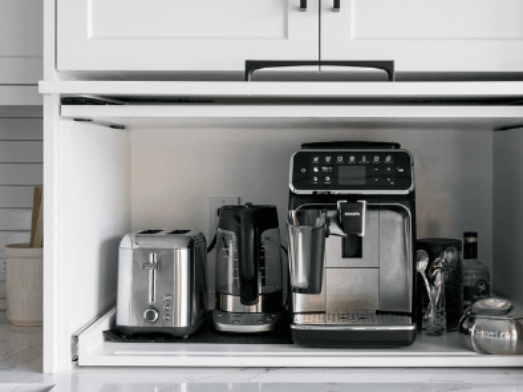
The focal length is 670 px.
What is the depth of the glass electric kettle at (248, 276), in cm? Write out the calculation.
Edges: (250, 203), (246, 334)
Physical span ≈ 28.0 cm
Span in pixels = √((250 - 246)² + (334 - 203)²) = 131 px
Distance = focal length · physical span / span in pixels = 670 · 28.0 / 131 = 143.2 cm
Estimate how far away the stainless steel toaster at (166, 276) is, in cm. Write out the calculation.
Edges: (160, 229), (160, 334)
Physical span ≈ 21.4 cm
Span in pixels = 334 - 229 = 105 px
Distance = focal length · physical span / span in pixels = 670 · 21.4 / 105 = 136.6 cm
